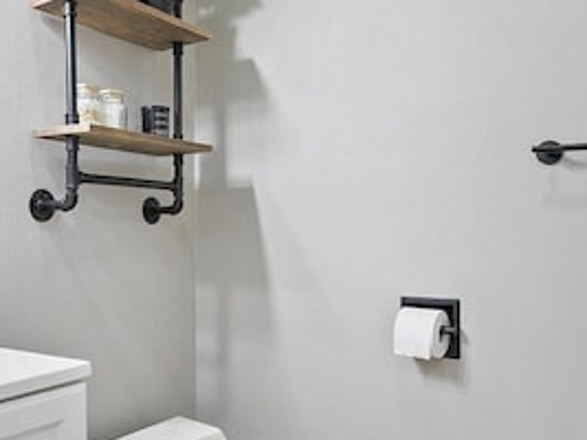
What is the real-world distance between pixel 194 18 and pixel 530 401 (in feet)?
5.02

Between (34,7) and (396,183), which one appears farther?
(396,183)

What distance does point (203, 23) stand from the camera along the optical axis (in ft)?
7.05

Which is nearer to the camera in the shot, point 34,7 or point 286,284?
point 34,7

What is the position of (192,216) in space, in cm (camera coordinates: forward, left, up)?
(215, 35, 1)

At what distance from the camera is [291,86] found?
200 centimetres

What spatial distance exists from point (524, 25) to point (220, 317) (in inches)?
47.6

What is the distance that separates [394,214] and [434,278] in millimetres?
204

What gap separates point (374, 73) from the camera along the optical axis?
1878mm

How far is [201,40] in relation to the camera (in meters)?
1.93

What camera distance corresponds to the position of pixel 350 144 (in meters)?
1.91

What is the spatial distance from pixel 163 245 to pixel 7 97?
0.69m

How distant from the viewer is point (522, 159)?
1.70 meters

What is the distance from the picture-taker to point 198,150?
1882mm

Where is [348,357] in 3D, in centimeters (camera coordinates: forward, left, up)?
(191, -15, -40)

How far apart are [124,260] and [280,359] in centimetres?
58

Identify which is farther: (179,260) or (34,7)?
(179,260)

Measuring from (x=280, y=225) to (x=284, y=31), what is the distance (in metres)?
0.59

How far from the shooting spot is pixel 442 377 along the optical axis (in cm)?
178

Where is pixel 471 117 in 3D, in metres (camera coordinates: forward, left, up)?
(1.75, -0.45, 0.26)

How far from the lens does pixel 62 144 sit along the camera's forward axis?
1.63 meters
